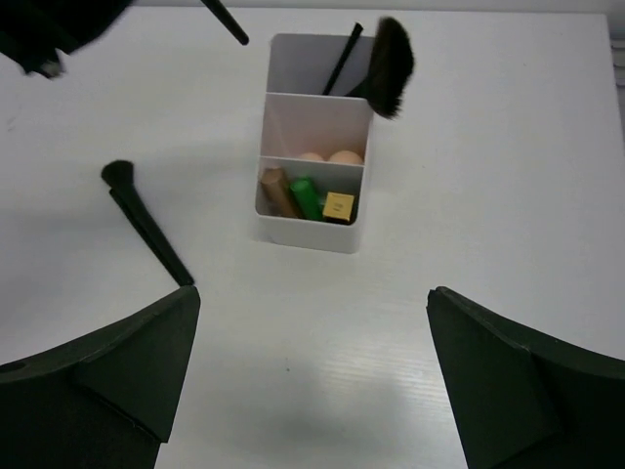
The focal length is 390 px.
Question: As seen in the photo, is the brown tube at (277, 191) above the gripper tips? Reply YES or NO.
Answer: YES

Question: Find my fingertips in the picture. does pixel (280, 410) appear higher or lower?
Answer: lower

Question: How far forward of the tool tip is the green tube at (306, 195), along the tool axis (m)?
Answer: 0.178 m

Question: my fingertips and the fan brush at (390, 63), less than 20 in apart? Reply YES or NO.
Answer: YES

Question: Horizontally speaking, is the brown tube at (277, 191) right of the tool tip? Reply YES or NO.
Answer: NO

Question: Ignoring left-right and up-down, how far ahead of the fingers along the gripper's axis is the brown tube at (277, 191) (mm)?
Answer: 177 mm

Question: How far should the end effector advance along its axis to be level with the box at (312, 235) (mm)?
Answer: 157 mm

